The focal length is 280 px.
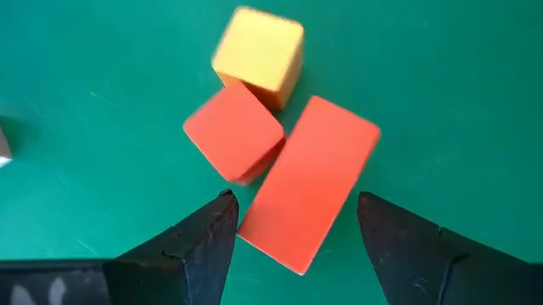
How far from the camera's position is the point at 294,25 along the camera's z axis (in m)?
0.108

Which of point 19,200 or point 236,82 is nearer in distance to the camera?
point 236,82

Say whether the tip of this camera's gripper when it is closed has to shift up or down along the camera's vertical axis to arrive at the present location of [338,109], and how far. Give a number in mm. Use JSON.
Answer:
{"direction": "up", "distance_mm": 36}

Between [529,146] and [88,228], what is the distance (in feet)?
0.706

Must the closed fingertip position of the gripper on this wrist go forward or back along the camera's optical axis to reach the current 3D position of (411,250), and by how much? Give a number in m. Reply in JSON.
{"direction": "back", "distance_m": 0.037}

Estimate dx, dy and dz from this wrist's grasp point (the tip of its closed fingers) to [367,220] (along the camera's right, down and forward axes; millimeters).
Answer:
(23, 4, -13)

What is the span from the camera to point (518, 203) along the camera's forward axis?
0.123 m

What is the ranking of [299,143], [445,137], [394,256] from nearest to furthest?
[394,256] < [299,143] < [445,137]

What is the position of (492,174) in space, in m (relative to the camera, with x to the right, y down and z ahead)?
(0.101, 0.009, 0.126)

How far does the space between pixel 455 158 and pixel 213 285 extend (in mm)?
119

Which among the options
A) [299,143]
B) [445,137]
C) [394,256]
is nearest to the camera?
[394,256]

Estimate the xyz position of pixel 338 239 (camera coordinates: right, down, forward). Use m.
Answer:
(0.030, 0.039, 0.127)

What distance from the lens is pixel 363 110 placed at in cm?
13.3

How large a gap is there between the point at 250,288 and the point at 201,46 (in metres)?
0.124

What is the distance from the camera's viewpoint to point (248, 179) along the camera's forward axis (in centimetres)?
11.8

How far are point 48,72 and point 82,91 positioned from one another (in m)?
0.024

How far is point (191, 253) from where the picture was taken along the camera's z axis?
2.41 inches

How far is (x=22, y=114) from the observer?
14.7cm

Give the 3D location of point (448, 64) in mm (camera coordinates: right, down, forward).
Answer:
(85, -44, 133)

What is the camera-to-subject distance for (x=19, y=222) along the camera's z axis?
0.139m

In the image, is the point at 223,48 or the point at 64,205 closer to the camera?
the point at 223,48

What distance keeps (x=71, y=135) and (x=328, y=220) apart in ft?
0.452

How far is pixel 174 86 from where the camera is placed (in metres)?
0.142

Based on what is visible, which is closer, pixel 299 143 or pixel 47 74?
pixel 299 143

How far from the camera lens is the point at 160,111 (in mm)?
141

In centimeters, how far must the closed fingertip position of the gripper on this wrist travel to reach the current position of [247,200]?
3.2

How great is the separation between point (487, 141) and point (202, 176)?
0.137 meters
